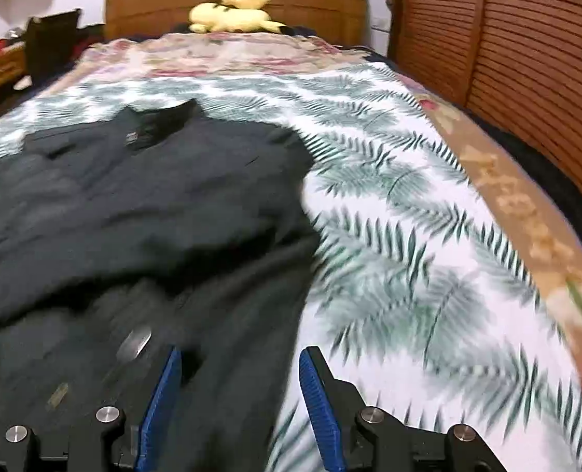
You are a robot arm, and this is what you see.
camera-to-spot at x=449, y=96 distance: 83.1 cm.
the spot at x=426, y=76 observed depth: 95.2 cm.
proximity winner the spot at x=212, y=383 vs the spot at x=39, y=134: The spot at x=212, y=383.
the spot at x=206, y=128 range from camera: 34.3 cm.
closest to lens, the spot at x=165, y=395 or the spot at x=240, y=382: The spot at x=165, y=395.
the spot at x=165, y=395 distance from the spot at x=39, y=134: 46.3 cm.
